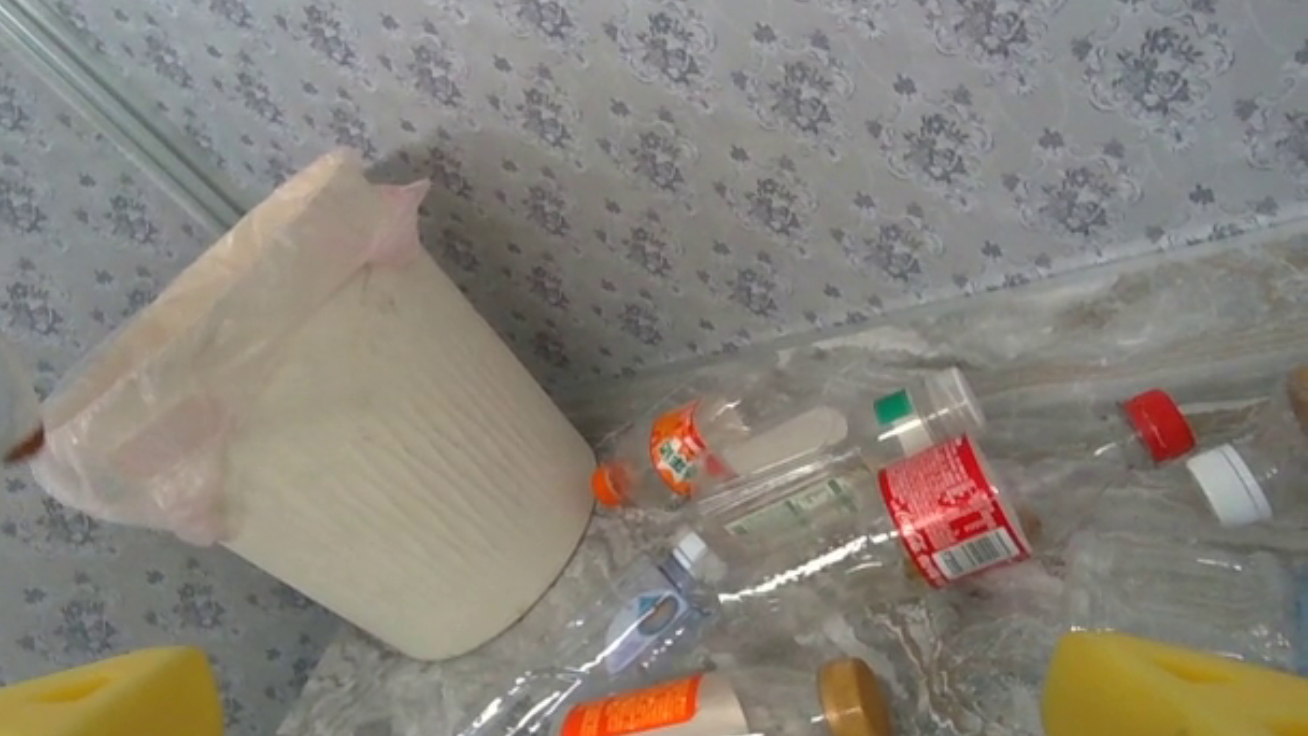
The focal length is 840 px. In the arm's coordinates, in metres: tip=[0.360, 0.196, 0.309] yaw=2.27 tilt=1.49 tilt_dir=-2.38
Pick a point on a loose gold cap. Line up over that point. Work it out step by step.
Loose gold cap: at (855, 702)
Spot straight below the gripper: below the picture
Offset right in the picture ≈ -0.055 m
Offset up in the picture ≈ 0.166 m
Picture right, in the arm's axes = (cos(yaw), sin(yaw)) = (cos(2.27), sin(2.27)) = (-0.644, 0.765)
Picture up, in the arm's axes = (-sin(yaw), cos(yaw)) = (-0.765, -0.644)
Move = offset right × picture right + offset up × picture up = -0.055 × (-0.644, 0.765) + 0.166 × (-0.765, -0.644) = (-0.092, -0.149) m
Target = tip + move = (0.360, 0.196) + (-0.092, -0.149) = (0.268, 0.047) m
Length of the move = √((-0.092)² + (-0.149)²) = 0.175 m
Lined up before moving (within 0.02 m)? 0.175 ≥ 0.02, so no
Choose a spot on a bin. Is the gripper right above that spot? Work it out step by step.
Bin: at (340, 472)
Spot straight below the gripper: below the picture
Offset right in the picture ≈ -0.268 m
Offset up in the picture ≈ 0.326 m
Picture right, in the arm's axes = (cos(yaw), sin(yaw)) = (cos(2.27), sin(2.27)) = (-0.644, 0.765)
Picture up, in the arm's axes = (-sin(yaw), cos(yaw)) = (-0.765, -0.644)
Move = offset right × picture right + offset up × picture up = -0.268 × (-0.644, 0.765) + 0.326 × (-0.765, -0.644) = (-0.077, -0.415) m
Target = tip + move = (0.360, 0.196) + (-0.077, -0.415) = (0.283, -0.219) m
Length of the move = √((-0.077)² + (-0.415)²) = 0.422 m
Lined up (within 0.02 m)? 0.422 ≥ 0.02, so no
